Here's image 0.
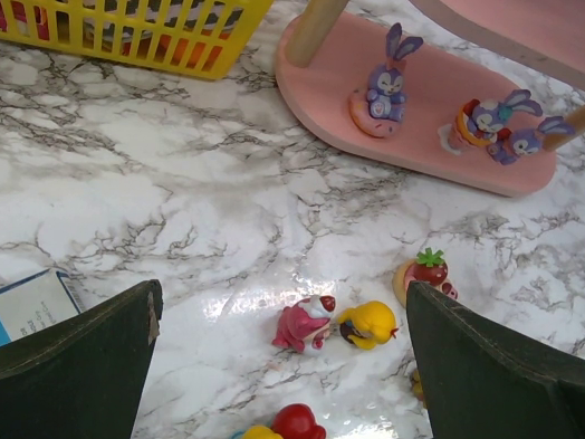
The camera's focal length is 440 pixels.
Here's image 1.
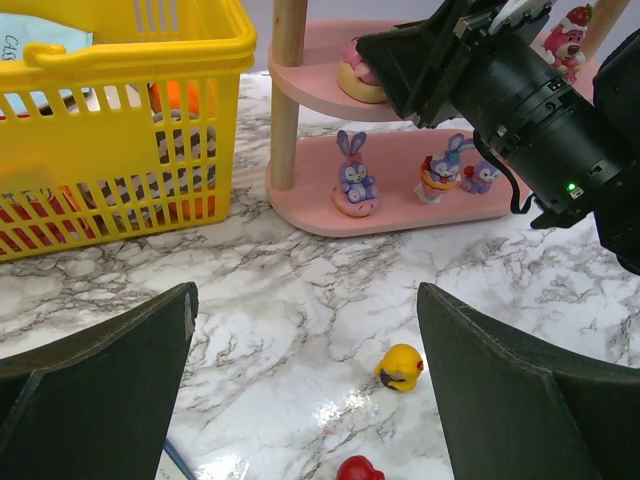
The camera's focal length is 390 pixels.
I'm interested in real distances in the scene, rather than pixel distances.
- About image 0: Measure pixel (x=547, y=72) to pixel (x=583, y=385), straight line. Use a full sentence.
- A straight line from pixel (x=547, y=72) to pixel (x=583, y=385) would be 354 millimetres long.
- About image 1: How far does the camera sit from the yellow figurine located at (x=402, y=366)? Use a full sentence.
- The camera is separated from the yellow figurine located at (x=402, y=366) by 354 millimetres.
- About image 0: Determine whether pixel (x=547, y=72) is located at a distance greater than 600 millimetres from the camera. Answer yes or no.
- No
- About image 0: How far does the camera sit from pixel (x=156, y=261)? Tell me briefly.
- Along the camera's viewing axis, pixel (x=156, y=261) is 355 millimetres out.
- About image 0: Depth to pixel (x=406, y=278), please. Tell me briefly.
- The camera is separated from pixel (x=406, y=278) by 418 millimetres.
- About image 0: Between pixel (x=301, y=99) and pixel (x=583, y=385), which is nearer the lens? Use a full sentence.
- Of pixel (x=583, y=385) and pixel (x=301, y=99), the lower depth value goes to pixel (x=583, y=385).
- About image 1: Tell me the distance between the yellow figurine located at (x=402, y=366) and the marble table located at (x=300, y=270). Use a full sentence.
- The estimated distance from the marble table located at (x=300, y=270) to the yellow figurine located at (x=402, y=366) is 170 millimetres.
